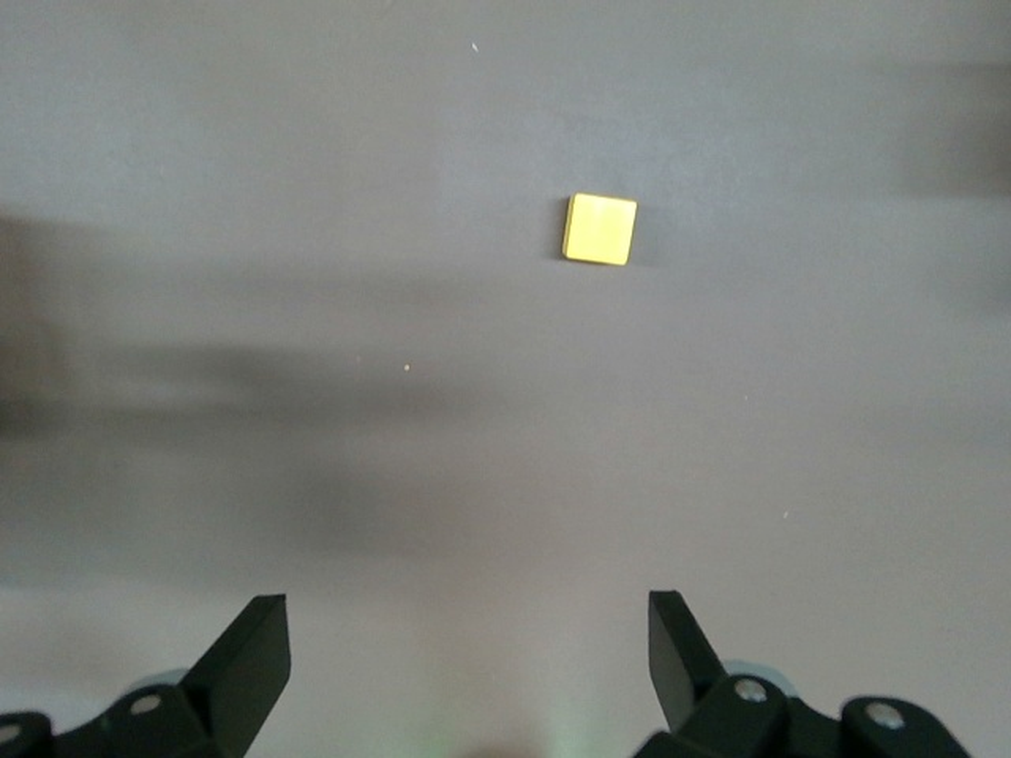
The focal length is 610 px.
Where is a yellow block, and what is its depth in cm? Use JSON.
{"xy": [597, 228], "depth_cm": 48.0}
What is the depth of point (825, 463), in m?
0.575
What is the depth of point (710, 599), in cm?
61.5
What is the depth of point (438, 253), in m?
0.534
